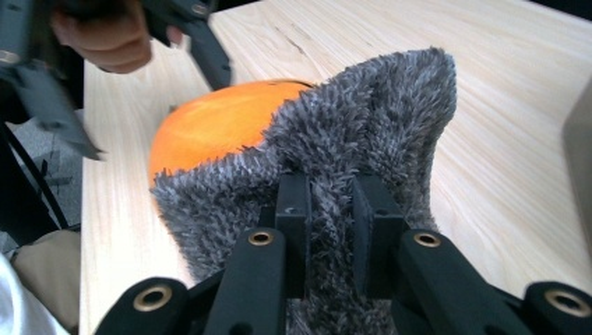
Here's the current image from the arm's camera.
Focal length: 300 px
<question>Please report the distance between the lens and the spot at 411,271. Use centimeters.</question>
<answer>Depth: 6 cm.</answer>
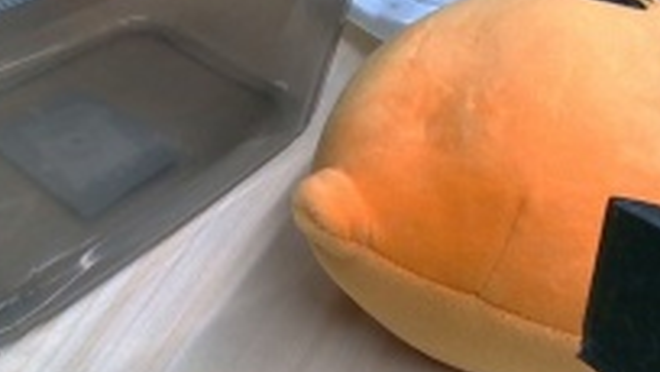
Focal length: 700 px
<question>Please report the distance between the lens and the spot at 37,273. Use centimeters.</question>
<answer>Depth: 20 cm.</answer>
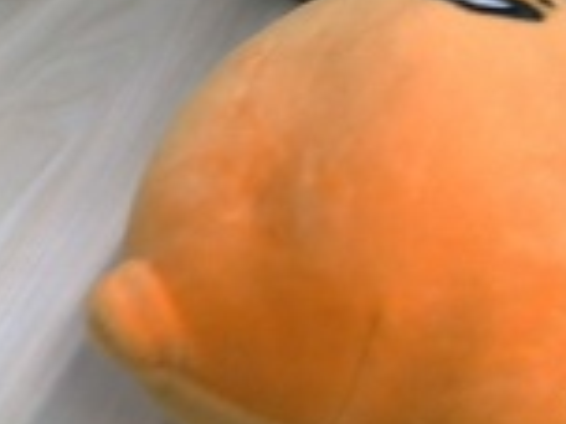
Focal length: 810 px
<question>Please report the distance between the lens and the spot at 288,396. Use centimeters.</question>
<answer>Depth: 15 cm.</answer>
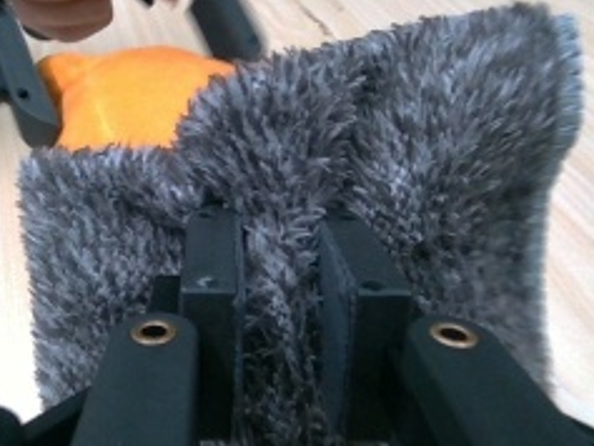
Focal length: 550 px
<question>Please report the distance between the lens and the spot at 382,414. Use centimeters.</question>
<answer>Depth: 8 cm.</answer>
